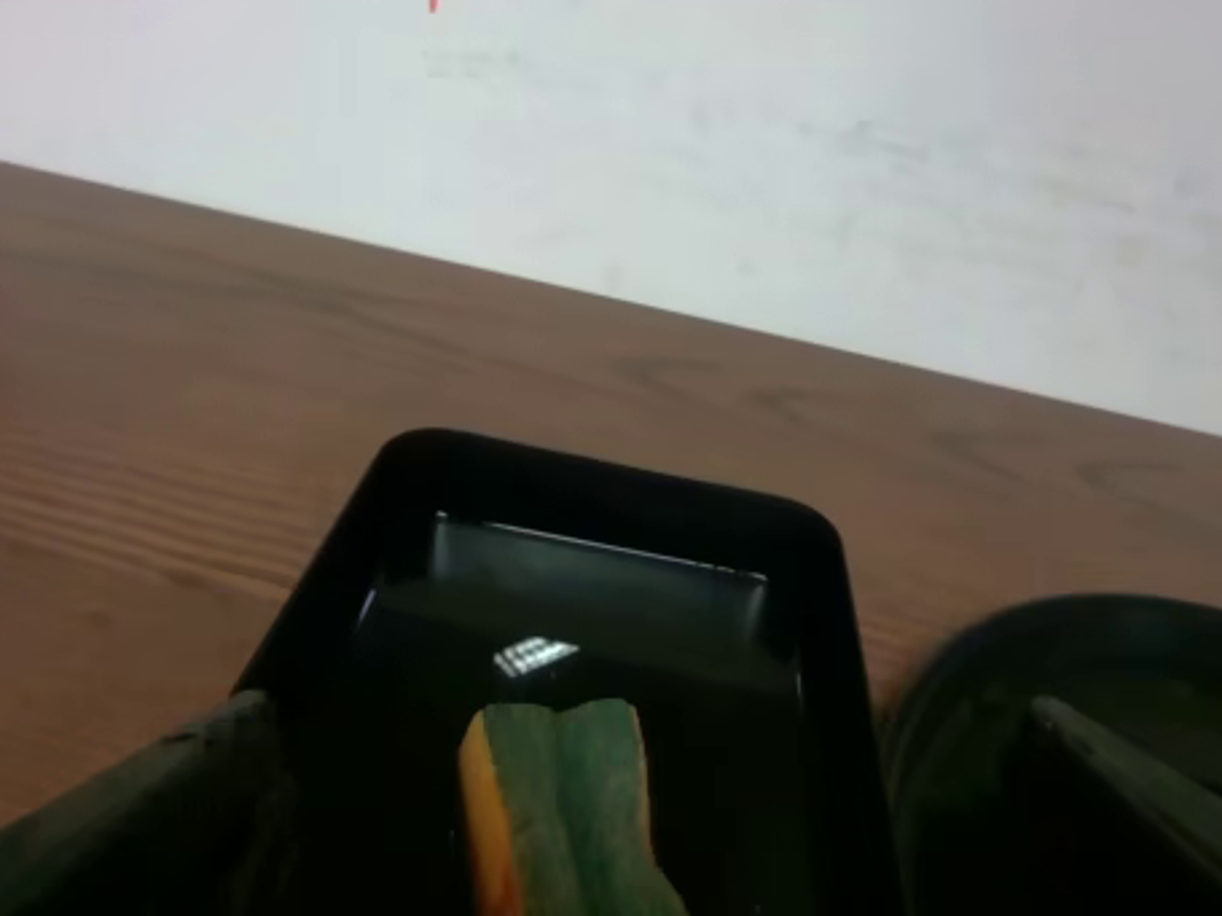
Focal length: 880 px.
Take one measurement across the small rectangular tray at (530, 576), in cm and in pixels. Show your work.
Physical span ≈ 19.3 cm
Edge pixels: (248, 670), (863, 675)
Span in pixels = √((863 − 248)² + (675 − 670)²) = 615 px
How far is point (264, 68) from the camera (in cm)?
53.5
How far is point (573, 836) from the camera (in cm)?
23.6
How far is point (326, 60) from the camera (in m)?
0.53
